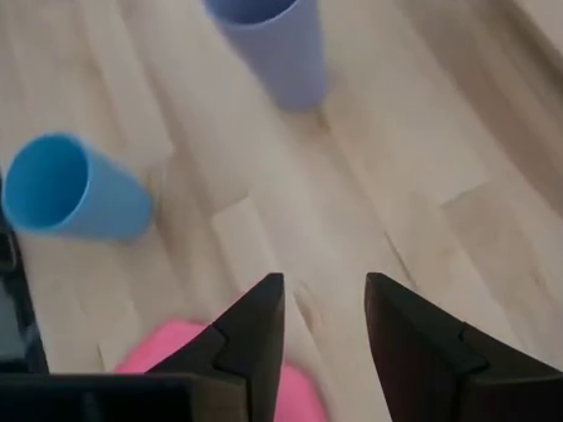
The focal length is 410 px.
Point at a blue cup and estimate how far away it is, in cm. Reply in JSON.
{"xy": [73, 182], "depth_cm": 35.9}
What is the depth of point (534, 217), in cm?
31.1
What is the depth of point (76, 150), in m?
0.324
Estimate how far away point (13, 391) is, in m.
0.035
